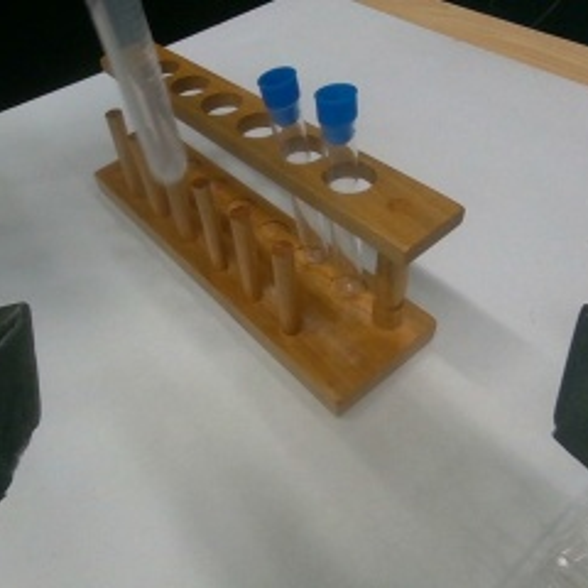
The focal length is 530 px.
Which one's further back, the blue cap @ (339, 94) or the wooden rack?
Answer:
The wooden rack
Estimate the distance between the camera and the blue-capped tube @ (275, 82). [cm]
Answer:
22 cm
Does the blue cap @ (339, 94) measure wider than 2.5 cm across? True or false?
Answer:
False
